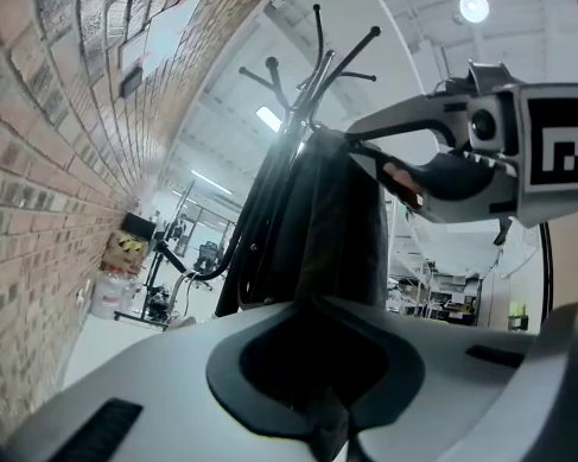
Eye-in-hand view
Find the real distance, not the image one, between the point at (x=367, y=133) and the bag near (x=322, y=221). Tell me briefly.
3.5 inches or so.
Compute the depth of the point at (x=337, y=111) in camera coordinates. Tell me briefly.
About 65.8 inches.
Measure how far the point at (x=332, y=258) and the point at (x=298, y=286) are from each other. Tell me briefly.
Approximately 1.6 inches.
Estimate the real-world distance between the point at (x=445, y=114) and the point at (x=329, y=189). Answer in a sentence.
My estimate is 4.7 inches.
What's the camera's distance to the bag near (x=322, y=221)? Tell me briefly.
Depth: 6.1 inches.
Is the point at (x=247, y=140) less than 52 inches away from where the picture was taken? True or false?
false
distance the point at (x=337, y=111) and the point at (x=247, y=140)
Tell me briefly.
roughly 68.5 inches
